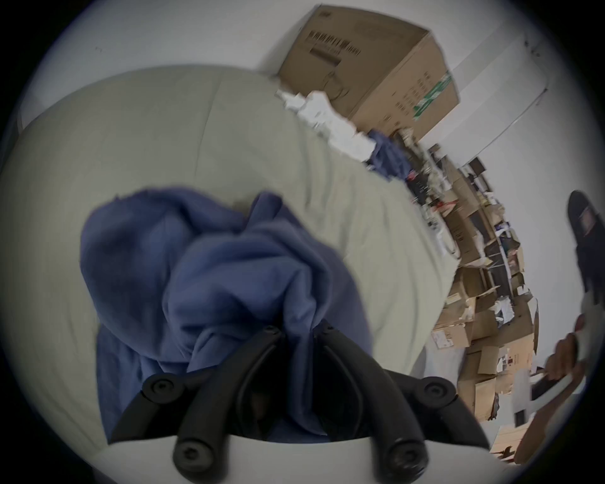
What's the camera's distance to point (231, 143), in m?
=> 0.255
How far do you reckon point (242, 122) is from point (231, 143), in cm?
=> 8.9
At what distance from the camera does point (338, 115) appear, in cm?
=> 45.6
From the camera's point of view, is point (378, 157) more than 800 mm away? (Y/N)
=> N
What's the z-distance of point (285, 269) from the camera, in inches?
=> 4.8
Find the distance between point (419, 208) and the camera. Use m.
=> 0.545
